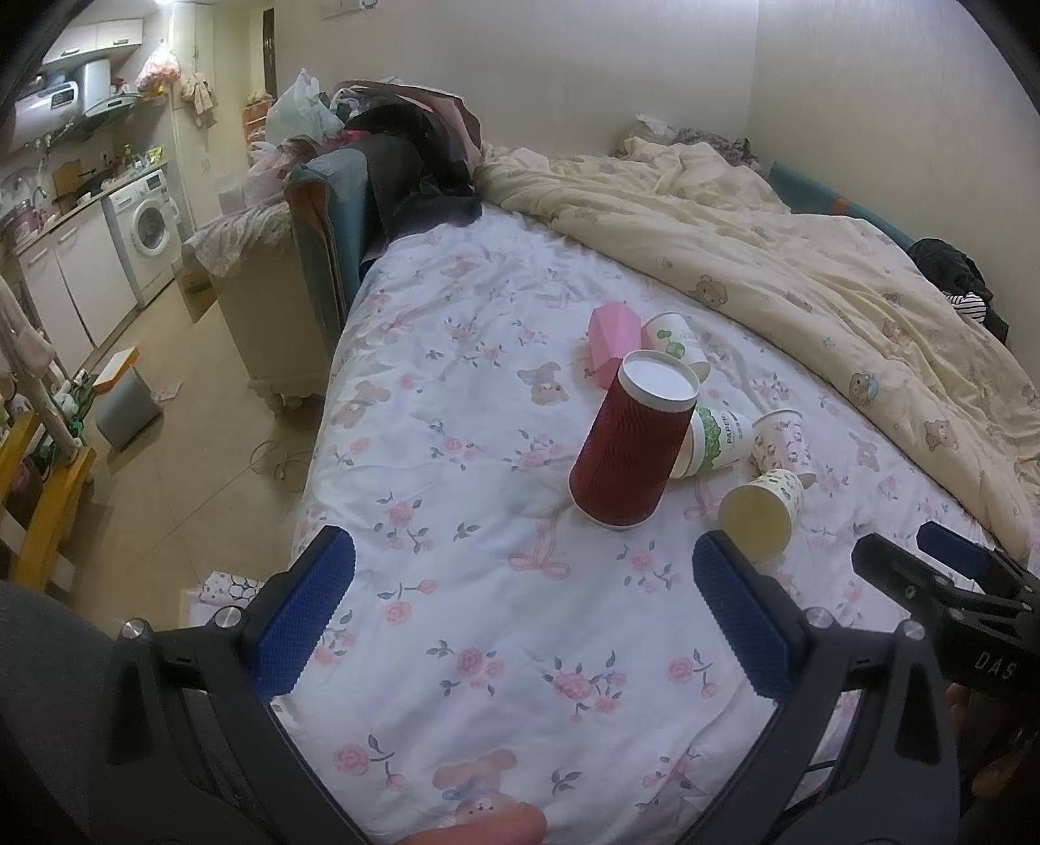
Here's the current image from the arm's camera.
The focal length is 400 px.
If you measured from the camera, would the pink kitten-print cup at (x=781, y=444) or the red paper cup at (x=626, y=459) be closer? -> The red paper cup
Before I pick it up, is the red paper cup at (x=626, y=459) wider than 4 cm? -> Yes
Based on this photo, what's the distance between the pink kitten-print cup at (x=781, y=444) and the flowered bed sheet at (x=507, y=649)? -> About 30.4 cm
